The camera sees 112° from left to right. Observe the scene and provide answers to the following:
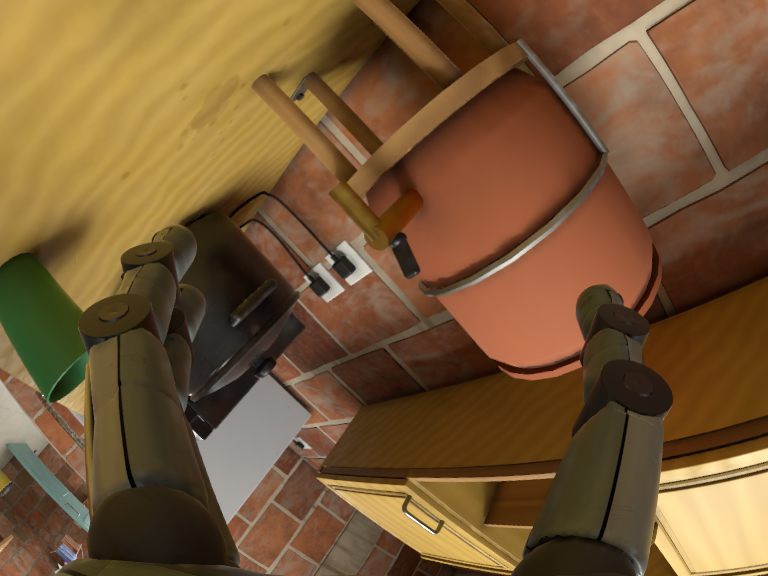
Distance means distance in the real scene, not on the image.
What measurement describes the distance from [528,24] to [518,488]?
863 millimetres

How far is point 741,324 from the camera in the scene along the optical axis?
0.365m

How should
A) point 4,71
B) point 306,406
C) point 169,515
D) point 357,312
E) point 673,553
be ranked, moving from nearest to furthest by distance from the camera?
point 169,515, point 4,71, point 673,553, point 357,312, point 306,406

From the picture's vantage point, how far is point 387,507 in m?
0.828

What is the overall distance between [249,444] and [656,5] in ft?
4.819

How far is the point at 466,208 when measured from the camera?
0.271m

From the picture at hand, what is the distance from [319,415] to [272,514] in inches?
31.21

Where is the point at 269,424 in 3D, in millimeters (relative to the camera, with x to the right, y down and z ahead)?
(-400, 477, 1277)

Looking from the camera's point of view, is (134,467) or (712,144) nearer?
(134,467)

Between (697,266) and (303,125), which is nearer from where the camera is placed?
(303,125)

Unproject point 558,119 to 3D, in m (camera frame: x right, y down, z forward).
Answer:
(0.135, -0.130, 0.263)

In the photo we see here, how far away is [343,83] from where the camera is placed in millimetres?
522

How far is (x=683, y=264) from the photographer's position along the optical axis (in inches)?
17.78

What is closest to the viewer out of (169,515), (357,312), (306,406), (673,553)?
(169,515)

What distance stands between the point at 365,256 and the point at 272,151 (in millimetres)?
291

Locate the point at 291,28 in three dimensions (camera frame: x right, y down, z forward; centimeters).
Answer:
(-8.0, -22.5, 28.3)

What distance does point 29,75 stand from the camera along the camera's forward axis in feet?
0.373

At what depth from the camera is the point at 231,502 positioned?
42.92 inches

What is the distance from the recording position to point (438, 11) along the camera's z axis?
0.420 m

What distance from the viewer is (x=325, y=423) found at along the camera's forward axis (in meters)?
1.430

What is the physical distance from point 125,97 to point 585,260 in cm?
34.5

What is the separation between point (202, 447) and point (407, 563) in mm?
1624

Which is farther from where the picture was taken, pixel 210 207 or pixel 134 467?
pixel 210 207
